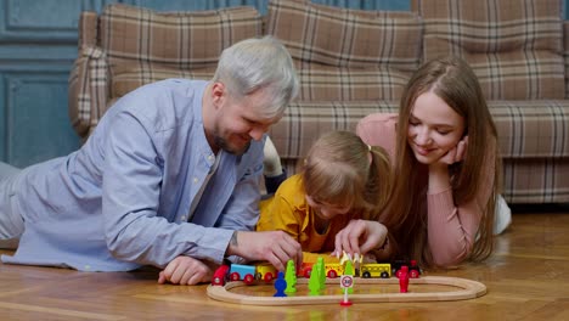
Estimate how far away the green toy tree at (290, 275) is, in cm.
203.9
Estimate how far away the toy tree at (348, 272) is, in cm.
206.1
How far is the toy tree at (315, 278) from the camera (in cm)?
202.1
